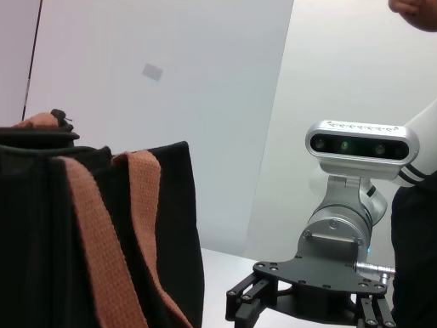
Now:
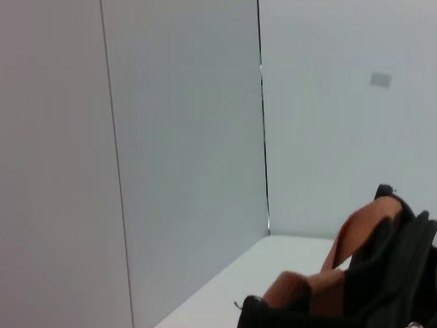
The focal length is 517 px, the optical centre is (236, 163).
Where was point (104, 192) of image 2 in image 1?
out of view
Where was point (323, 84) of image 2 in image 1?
[97, 62]
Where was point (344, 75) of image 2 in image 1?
[120, 58]
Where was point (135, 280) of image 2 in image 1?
out of view
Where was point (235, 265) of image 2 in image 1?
out of view
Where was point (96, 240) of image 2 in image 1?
out of view
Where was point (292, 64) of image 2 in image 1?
[69, 33]
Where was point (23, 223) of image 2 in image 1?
out of view
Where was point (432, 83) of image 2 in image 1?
[197, 86]
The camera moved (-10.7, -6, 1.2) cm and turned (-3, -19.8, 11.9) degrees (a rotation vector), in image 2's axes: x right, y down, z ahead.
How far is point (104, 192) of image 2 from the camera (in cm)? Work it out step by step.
In image 1: out of view, so can't triangulate
Estimated depth: about 54.9 cm
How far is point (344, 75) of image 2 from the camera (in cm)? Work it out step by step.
In image 1: (120, 58)
Lens distortion: small
Corrected for the turn = (120, 58) rotated by (3, 19.8, -11.9) degrees = (278, 40)
Parallax in x = 278 - 344 = -66 px
Pixels from centre = 278 - 236 = 42 px
Depth = (focal length * move right - pixels from centre * move ahead) / parallax = (517 * (-10.7) - 42 * 1.2) / (-66) = (-5531.9 - 50.4) / (-66) = -5582.3 / (-66) = 84.6 cm
